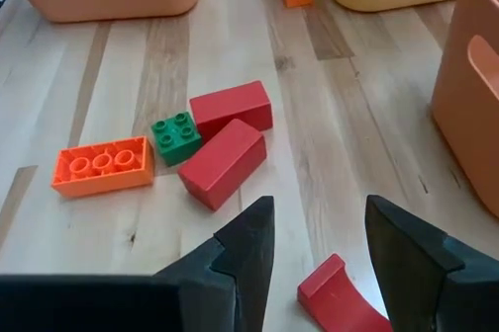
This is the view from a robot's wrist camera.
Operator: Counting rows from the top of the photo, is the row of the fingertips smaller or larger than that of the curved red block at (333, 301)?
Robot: smaller
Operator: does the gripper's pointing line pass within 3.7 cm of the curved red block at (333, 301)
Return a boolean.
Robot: false
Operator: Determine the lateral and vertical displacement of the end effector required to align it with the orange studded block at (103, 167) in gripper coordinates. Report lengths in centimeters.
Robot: left by 14.2 cm / down by 3.1 cm
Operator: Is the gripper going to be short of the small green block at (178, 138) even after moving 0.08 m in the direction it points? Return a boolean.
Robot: true
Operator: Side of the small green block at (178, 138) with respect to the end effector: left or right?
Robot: left
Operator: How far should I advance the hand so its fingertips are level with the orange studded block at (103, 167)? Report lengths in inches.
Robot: 4.5 in
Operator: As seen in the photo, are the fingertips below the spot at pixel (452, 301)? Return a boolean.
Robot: false
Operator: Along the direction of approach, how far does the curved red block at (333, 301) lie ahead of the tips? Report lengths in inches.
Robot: 1.9 in
